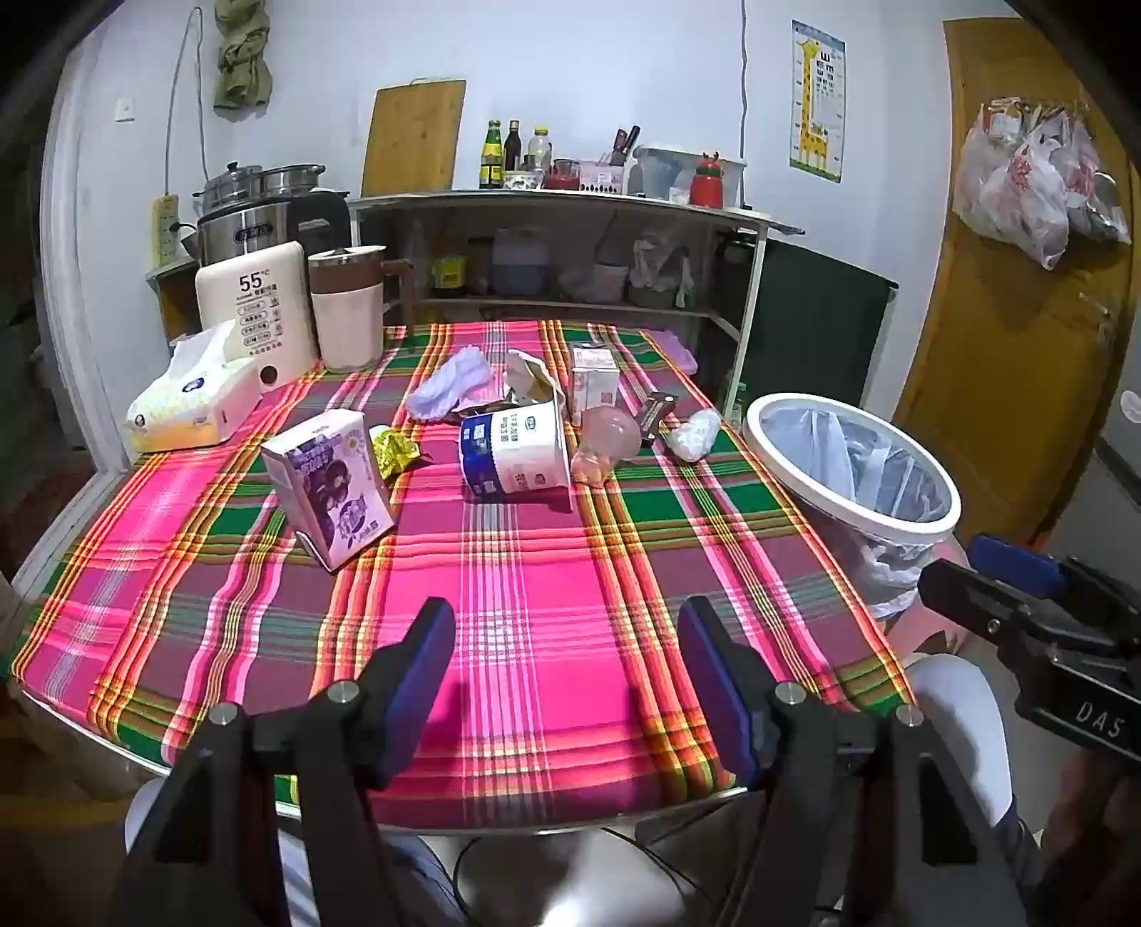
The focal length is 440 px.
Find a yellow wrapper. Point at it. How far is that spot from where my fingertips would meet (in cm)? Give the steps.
Where the fingertips would meet: at (563, 604), depth ≈ 13.1 cm
Yellow wrapper: at (394, 452), depth ≈ 27.6 cm
Forward = object depth − fingertip depth = 27.6 − 13.1 = 14.5 cm
Right of the fingertips ≈ -11.3 cm
Down from the fingertips ≈ -6.0 cm
Distance = √(forward² + right² + down²) = √(14.5² + (-11.3)² + (-6.0)²) = 19.3 cm
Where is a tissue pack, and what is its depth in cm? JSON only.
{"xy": [204, 393], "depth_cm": 28.1}
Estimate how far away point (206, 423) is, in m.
0.289
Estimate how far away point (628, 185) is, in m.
1.138
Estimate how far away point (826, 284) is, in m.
1.155
